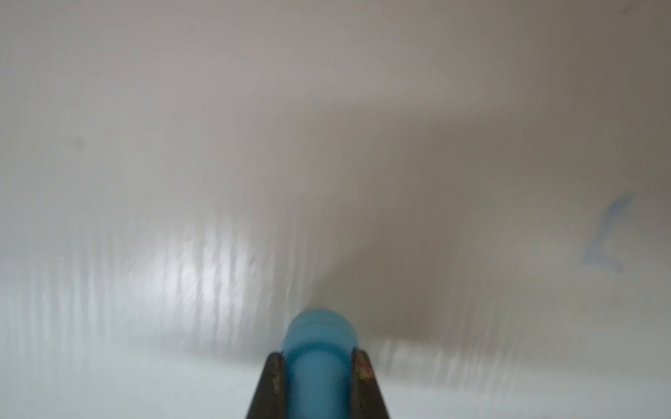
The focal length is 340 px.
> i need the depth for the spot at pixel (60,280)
around 11.0 cm
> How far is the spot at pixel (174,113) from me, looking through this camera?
around 10.0 cm
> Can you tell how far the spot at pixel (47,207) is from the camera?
around 10.4 cm
